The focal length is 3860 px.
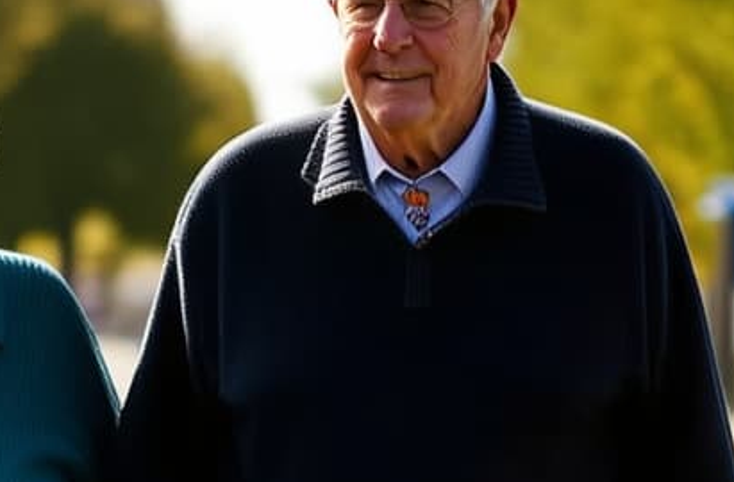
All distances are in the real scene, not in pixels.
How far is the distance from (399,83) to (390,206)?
0.17 m

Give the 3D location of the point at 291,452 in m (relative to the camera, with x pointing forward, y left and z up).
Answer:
(5.08, 0.10, -0.28)

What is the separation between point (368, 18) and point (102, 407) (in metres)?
0.72

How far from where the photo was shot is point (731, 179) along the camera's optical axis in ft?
152

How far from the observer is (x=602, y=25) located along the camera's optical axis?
57.0 metres

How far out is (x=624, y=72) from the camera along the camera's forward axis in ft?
178

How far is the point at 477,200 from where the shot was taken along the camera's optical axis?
5.16 meters

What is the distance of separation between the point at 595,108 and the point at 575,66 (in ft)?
7.51

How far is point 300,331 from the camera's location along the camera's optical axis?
5.11 meters

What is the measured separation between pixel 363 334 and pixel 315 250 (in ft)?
0.50

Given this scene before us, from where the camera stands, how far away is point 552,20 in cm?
6490

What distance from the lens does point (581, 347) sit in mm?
5121

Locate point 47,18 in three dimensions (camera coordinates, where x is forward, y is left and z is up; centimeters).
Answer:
(7033, 583, 405)

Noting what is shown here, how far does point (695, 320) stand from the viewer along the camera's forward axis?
5273 millimetres

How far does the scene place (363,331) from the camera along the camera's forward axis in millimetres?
5101

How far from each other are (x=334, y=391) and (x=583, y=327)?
1.14 feet

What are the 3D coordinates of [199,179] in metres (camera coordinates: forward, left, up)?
(5.40, 0.24, 0.09)

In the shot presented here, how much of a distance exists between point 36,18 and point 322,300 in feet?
206
